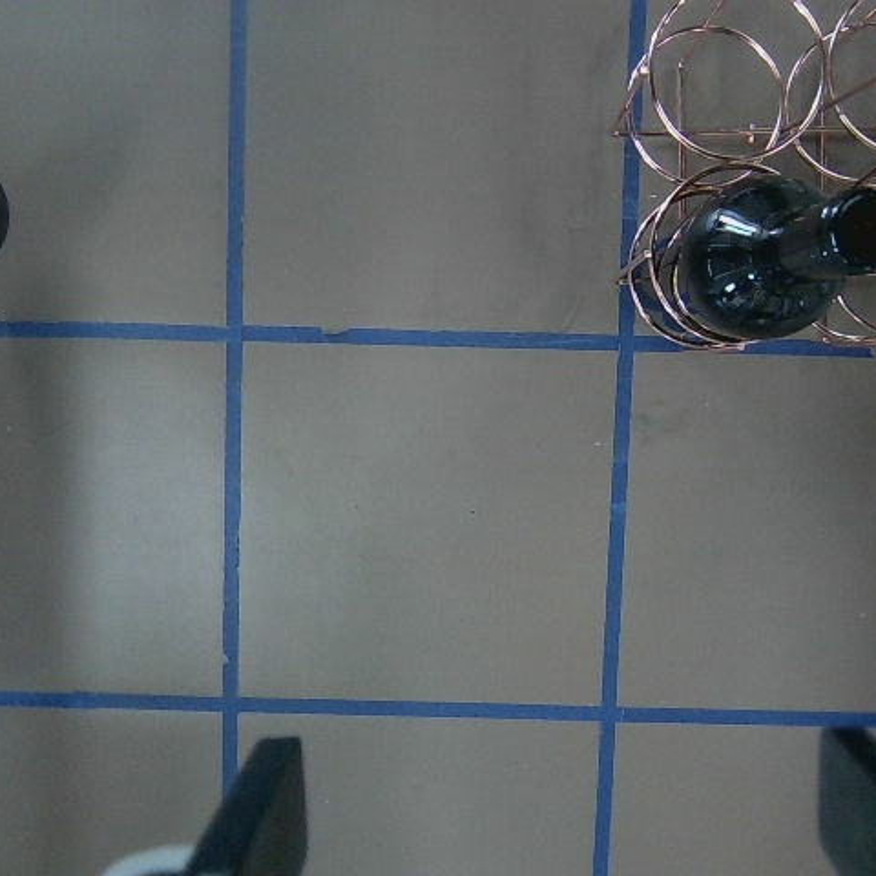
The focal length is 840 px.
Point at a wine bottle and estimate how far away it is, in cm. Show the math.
Position in the image: (767, 254)
Edges: (733, 186), (830, 302)
Size in the image = √((830 - 733)² + (302 - 186)²) = 151 px
True size ≈ 6.5 cm
Depth = focal length · true size / size in the image = 840 · 6.5 / 151 = 36.2 cm
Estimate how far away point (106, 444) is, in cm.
53.1
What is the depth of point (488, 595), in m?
0.54
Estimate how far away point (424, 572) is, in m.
0.54
